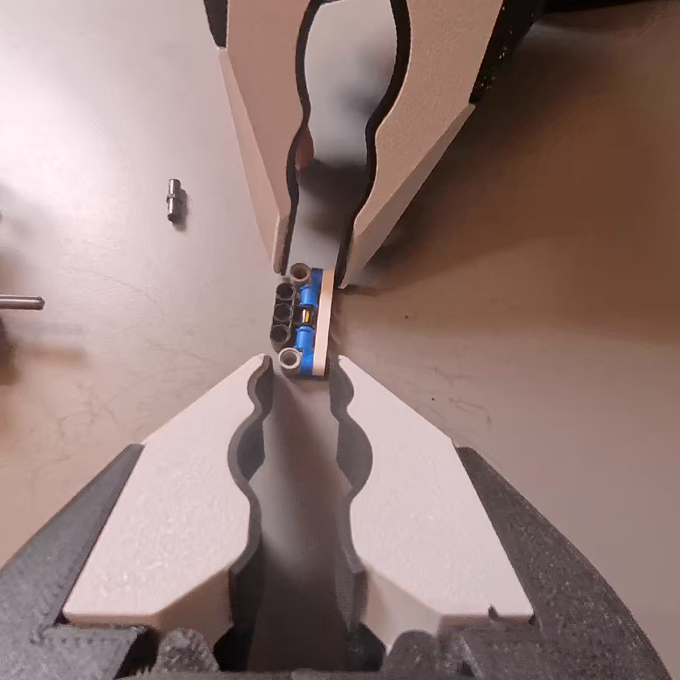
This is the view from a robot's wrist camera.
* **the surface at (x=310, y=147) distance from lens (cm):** 18.6
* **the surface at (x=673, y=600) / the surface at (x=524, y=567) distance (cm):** 10.7
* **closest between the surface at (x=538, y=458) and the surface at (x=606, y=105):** surface at (x=538, y=458)
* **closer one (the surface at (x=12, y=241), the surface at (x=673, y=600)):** surface at (x=673, y=600)
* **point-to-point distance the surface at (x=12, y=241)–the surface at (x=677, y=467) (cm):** 24.7
